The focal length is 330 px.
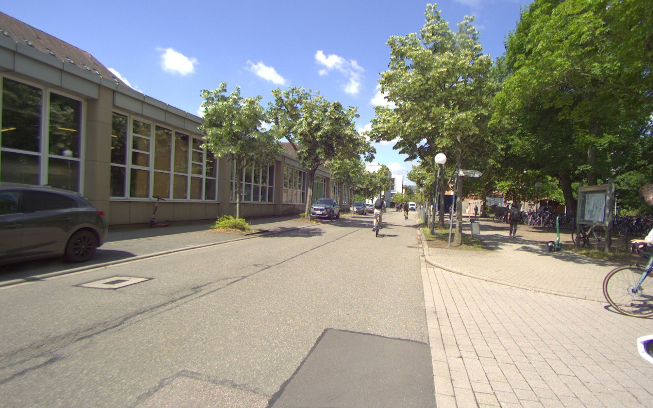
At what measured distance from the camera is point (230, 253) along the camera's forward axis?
8.21 metres

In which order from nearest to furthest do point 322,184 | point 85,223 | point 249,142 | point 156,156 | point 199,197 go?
point 85,223
point 249,142
point 156,156
point 199,197
point 322,184

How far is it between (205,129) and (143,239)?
18.8 ft

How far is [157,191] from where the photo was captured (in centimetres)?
1440

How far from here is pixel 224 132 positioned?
12159mm

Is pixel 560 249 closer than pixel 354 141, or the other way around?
pixel 560 249

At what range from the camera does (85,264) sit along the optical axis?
6.29 meters

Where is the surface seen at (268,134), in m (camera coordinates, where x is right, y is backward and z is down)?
(-2.44, -13.51, -2.79)

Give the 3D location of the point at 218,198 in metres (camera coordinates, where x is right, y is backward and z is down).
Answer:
(-6.03, -18.24, -0.41)

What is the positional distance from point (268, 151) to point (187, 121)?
4.12 meters

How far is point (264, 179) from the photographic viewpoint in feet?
79.9

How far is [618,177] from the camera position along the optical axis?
1533 inches

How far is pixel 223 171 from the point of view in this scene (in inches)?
718

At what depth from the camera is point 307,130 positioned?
18.4 metres

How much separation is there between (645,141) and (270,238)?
16340mm

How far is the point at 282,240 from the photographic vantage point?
10713mm

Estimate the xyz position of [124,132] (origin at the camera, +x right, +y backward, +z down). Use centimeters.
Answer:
(-761, -1245, -265)

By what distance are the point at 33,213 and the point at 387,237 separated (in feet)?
35.0

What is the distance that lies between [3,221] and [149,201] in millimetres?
8501

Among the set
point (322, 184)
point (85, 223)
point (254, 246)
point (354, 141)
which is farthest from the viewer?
point (322, 184)

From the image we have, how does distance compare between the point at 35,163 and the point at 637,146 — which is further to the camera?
the point at 637,146

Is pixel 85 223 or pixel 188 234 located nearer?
pixel 85 223

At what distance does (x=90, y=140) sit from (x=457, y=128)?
11.6 meters
